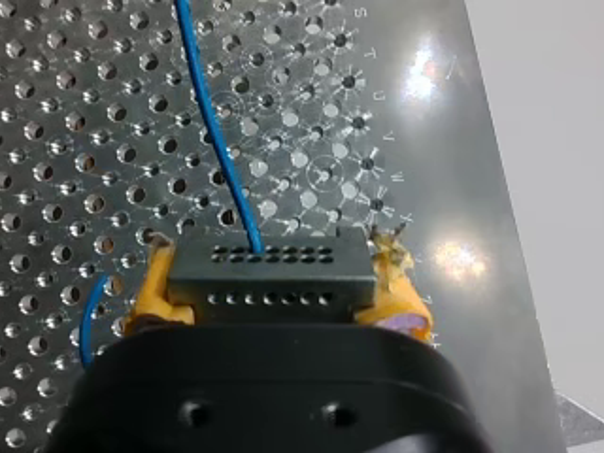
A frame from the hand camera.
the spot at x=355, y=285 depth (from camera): 4.5 inches
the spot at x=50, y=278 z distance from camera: 10.4 inches
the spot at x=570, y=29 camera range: 11.2 inches
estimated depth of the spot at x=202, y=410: 2.9 inches
